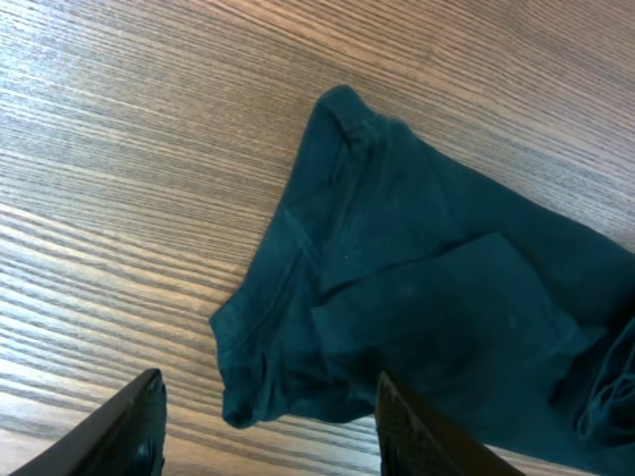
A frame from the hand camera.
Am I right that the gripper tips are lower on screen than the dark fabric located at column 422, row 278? Yes.
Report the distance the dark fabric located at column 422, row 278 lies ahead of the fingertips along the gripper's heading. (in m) 0.145 m or so.
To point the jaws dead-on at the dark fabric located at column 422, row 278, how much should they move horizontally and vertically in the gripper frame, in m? Move the gripper 0.087 m right and 0.059 m down.
